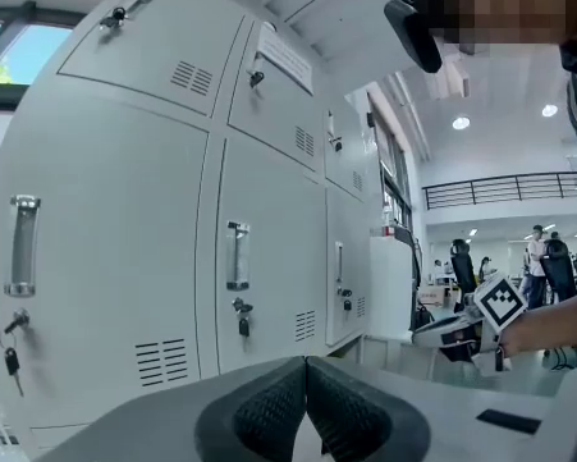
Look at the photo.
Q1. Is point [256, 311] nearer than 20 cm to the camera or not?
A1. No

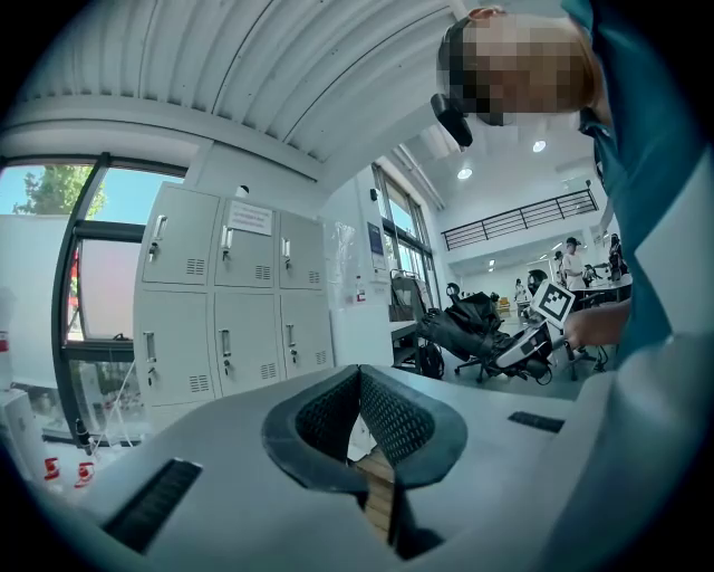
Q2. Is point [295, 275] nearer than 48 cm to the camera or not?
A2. No

